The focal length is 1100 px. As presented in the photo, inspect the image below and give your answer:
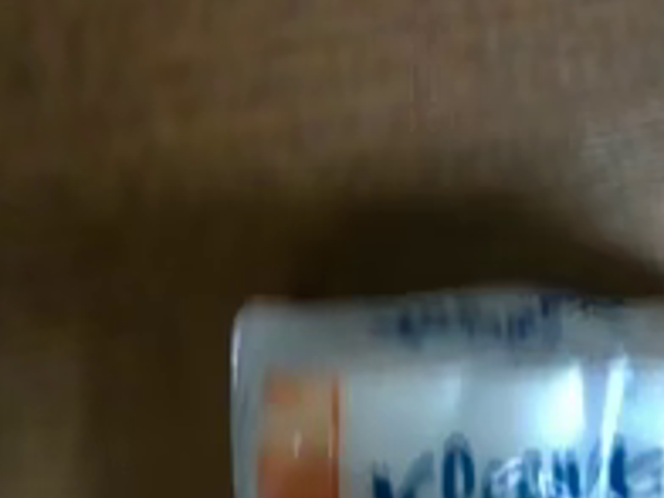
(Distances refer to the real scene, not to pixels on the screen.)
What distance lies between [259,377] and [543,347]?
25mm

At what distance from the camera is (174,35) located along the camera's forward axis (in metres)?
0.11

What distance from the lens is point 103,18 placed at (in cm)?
11.2

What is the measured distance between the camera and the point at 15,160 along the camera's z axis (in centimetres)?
11.3

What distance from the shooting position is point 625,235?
0.12 metres

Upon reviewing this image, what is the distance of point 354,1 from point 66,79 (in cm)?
2.9

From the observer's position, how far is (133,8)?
112 mm

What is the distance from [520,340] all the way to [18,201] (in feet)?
0.17

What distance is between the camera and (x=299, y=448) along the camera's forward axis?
9.4 cm

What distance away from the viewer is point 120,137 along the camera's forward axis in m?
0.11

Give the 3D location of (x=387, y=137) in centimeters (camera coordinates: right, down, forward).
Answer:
(0.6, -1.1, 11.7)

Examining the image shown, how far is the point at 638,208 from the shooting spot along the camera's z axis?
0.12m

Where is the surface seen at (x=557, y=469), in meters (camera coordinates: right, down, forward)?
(0.019, 0.019, 0.091)

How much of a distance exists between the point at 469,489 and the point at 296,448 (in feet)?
0.05

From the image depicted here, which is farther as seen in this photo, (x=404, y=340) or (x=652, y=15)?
(x=652, y=15)

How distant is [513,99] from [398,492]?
4.7 cm

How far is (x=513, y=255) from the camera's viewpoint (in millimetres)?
120

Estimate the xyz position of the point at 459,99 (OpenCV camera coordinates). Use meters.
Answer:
(0.014, -0.015, 0.117)
